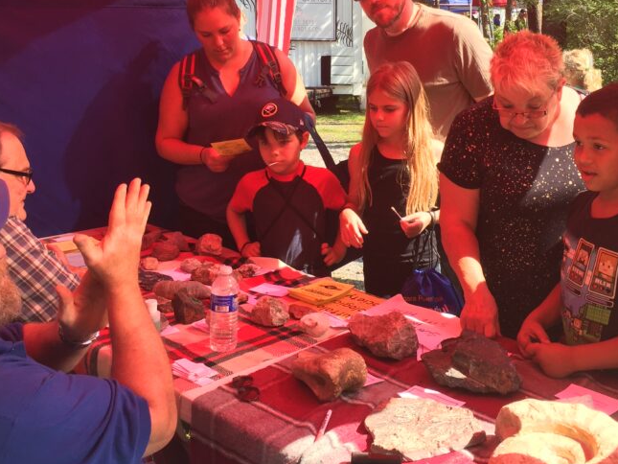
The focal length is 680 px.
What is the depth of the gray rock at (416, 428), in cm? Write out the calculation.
Endpoints: (365, 428), (484, 428)
Real size ≈ 30.8 cm
Apparent size = 484 − 365 = 119 px
Depth = focal length × real size / apparent size = 680 × 30.8 / 119 = 176.0 cm
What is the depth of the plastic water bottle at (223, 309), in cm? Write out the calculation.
Endpoints: (224, 264), (222, 353)
Real size ≈ 30.7 cm
Apparent size = √((224 − 222)² + (353 − 264)²) = 89 px
Depth = focal length × real size / apparent size = 680 × 30.7 / 89 = 234.6 cm
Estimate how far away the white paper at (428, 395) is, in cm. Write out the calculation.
Endpoints: (399, 392), (464, 403)
Real size ≈ 19.2 cm
Apparent size = √((464 − 399)² + (403 − 392)²) = 66 px
Depth = focal length × real size / apparent size = 680 × 19.2 / 66 = 197.8 cm
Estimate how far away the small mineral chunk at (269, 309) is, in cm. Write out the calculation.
Endpoints: (250, 312), (289, 312)
Real size ≈ 14.4 cm
Apparent size = 289 − 250 = 39 px
Depth = focal length × real size / apparent size = 680 × 14.4 / 39 = 251.1 cm
